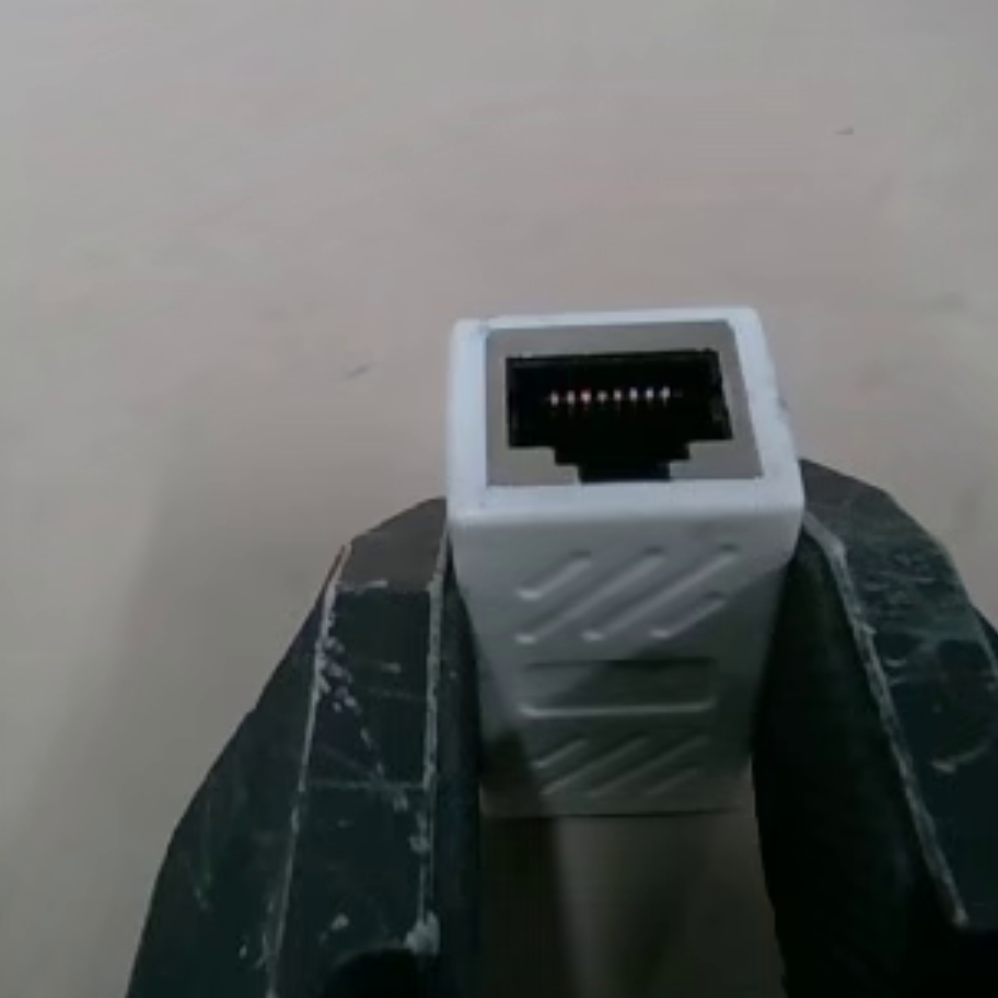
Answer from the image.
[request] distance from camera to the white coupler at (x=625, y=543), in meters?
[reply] Somewhere near 0.077 m.
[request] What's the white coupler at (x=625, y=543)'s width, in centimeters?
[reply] About 2.0 cm.
